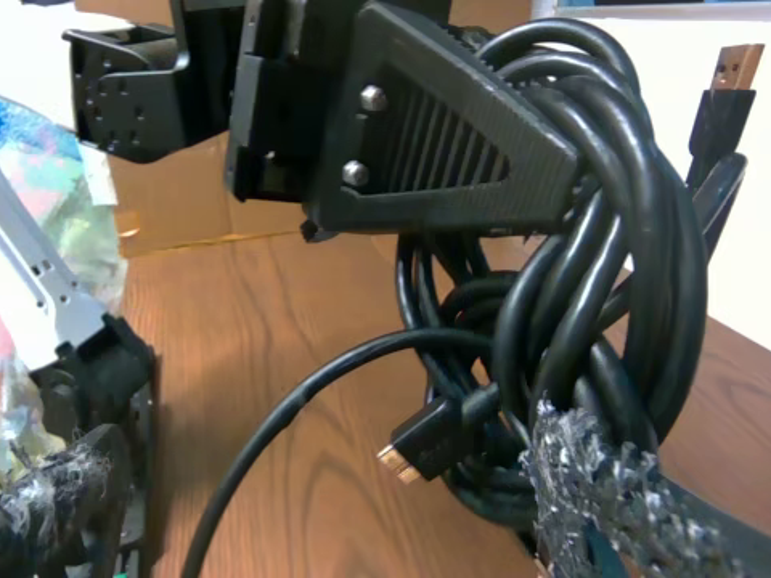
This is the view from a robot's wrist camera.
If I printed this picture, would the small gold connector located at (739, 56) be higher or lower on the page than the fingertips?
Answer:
higher
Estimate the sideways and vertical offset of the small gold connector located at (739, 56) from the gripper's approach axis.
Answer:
right: 12.2 cm, then up: 6.9 cm
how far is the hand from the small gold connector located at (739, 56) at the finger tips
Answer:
~16.8 cm
